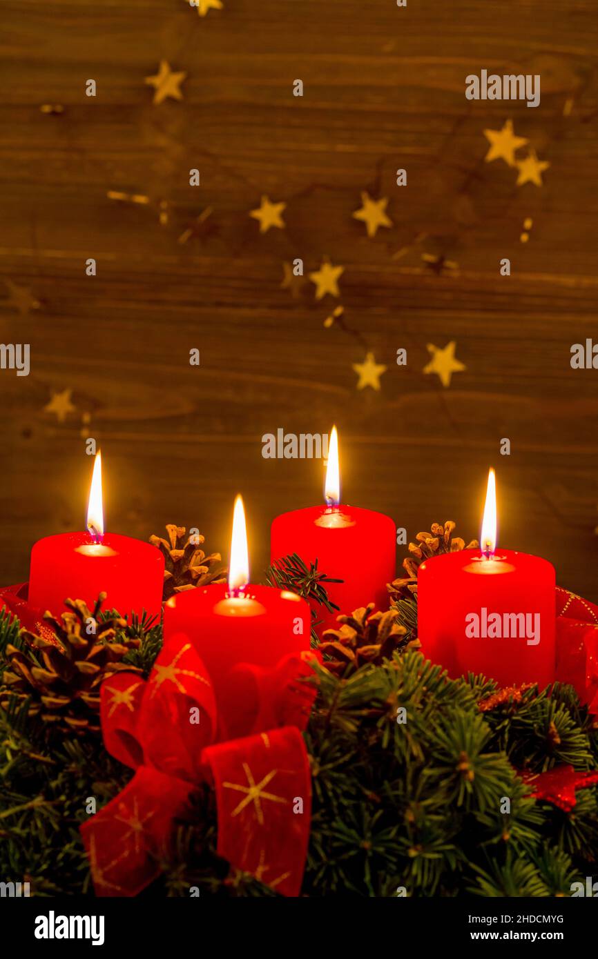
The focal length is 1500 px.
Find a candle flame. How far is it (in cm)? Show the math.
Location: (238, 550)
Edges: (237, 592), (239, 496)
Size in pixels = √((239 − 237)² + (592 − 496)²) = 96 px
Physical size ≈ 4.2 cm
Depth = focal length × physical size ÷ size in pixels = 1500 × 4.2 ÷ 96 = 65.6 cm
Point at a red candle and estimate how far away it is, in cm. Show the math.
Location: (237, 626)
Edges: (229, 734), (239, 496)
Size in pixels = √((239 − 229)² + (734 − 496)²) = 238 px
Physical size ≈ 9.9 cm
Depth = focal length × physical size ÷ size in pixels = 1500 × 9.9 ÷ 238 = 62.4 cm
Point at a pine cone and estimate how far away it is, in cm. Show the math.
Location: (363, 639)
Edges: (320, 652), (403, 626)
Size in pixels = √((403 − 320)² + (652 − 626)²) = 87 px
Physical size ≈ 3.8 cm
Depth = focal length × physical size ÷ size in pixels = 1500 × 3.8 ÷ 87 = 65.5 cm
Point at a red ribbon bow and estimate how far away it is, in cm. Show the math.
Location: (192, 757)
Edges: (92, 873), (313, 658)
Size in pixels = √((313 − 92)² + (873 − 658)²) = 308 px
Physical size ≈ 12.3 cm
Depth = focal length × physical size ÷ size in pixels = 1500 × 12.3 ÷ 308 = 59.9 cm
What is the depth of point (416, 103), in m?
0.987
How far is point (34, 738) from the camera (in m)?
0.628
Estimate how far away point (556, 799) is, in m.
0.638
